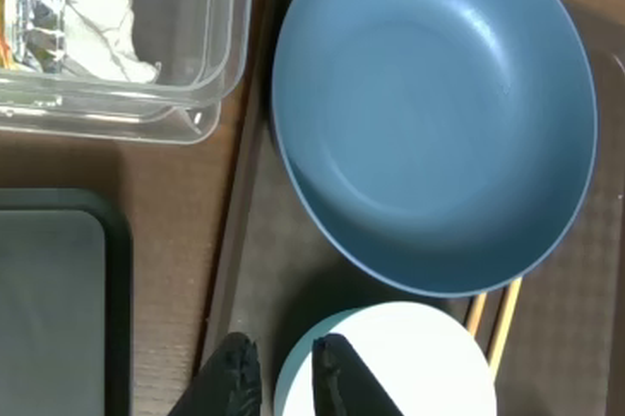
**Question:** How long is a straight line from the fingertips to the blue bowl @ x=434, y=88?
**Answer:** 27.9 centimeters.

